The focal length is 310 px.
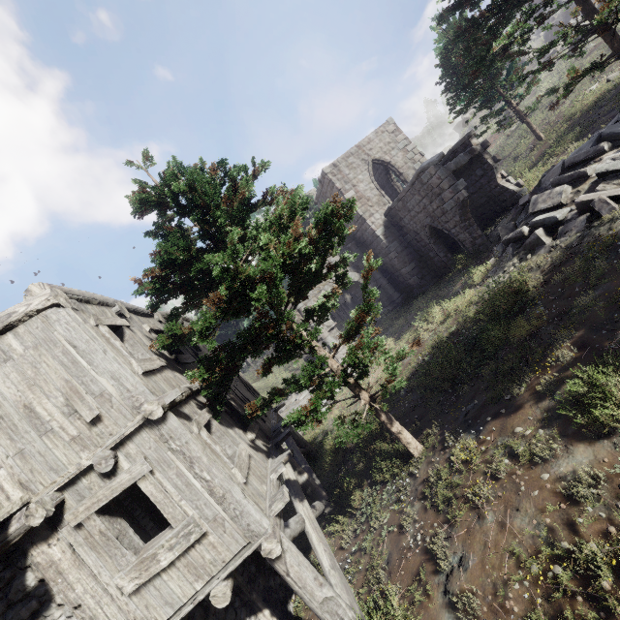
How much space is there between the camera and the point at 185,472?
5.04 metres

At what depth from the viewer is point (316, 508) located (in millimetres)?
8531

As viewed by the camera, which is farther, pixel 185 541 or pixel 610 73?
pixel 610 73

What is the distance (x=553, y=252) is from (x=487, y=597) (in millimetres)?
9242

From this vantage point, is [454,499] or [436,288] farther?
[436,288]

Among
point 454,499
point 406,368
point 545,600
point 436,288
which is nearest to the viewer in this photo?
point 545,600

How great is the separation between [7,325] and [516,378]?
9.53 metres

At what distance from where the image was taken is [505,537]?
4586mm

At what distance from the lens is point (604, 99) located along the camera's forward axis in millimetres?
15328

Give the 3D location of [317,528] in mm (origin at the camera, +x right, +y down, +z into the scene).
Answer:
(163, 4914, 6973)

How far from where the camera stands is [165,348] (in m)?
6.91

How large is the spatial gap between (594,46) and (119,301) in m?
38.8

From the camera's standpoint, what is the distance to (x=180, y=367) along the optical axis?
7.95 meters

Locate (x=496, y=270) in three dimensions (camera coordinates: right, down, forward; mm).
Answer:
(7313, -1539, 12156)

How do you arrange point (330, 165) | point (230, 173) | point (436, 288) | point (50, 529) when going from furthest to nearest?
point (330, 165) > point (436, 288) > point (230, 173) > point (50, 529)

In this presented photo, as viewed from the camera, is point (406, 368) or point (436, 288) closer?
point (406, 368)

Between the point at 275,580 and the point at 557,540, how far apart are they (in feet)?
24.7

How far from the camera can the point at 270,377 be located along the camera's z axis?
32031 millimetres

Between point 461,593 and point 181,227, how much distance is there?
8996mm

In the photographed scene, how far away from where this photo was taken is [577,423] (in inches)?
191

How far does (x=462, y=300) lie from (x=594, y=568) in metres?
10.0

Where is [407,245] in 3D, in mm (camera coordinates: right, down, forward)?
(6026, -3987, 19188)

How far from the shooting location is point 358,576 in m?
7.01
